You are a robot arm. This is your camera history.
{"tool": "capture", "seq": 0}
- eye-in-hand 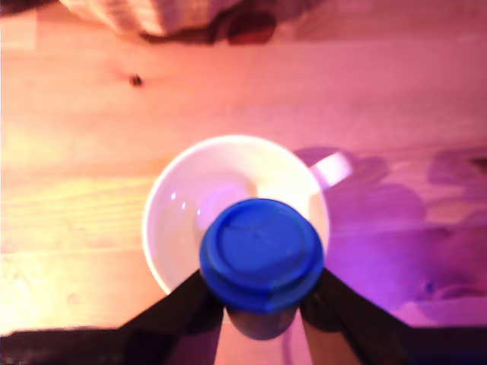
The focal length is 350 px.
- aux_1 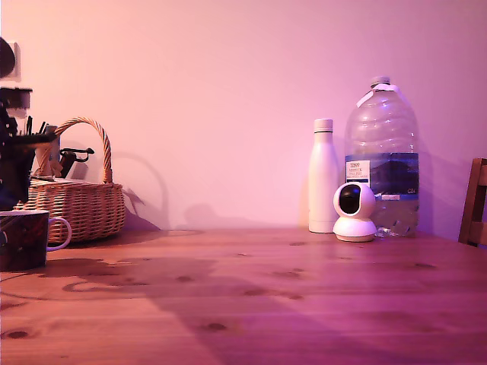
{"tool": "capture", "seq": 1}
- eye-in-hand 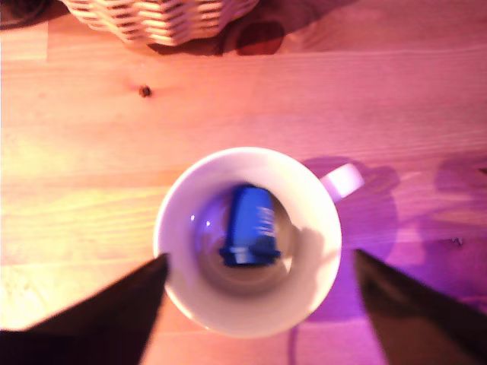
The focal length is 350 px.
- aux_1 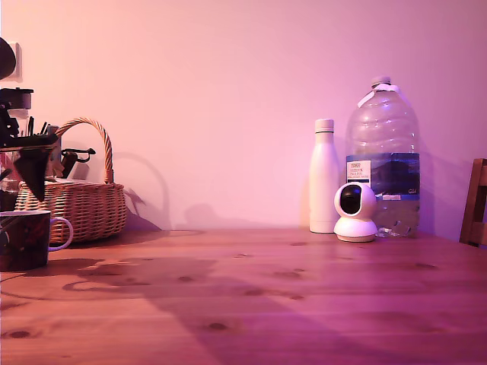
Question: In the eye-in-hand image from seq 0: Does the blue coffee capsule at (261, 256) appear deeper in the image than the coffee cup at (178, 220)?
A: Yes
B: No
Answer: B: No

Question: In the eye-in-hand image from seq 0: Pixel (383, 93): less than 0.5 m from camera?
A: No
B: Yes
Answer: B: Yes

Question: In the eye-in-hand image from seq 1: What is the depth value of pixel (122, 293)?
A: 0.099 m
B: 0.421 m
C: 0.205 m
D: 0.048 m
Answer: A: 0.099 m

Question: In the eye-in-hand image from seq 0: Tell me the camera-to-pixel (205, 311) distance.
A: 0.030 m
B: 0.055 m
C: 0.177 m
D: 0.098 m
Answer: D: 0.098 m

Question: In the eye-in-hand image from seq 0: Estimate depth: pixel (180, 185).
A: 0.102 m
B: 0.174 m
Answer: B: 0.174 m

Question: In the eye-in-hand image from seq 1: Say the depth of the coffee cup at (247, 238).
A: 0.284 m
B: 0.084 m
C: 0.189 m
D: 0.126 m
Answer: C: 0.189 m

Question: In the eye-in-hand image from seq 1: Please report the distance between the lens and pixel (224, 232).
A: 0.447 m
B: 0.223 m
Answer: B: 0.223 m

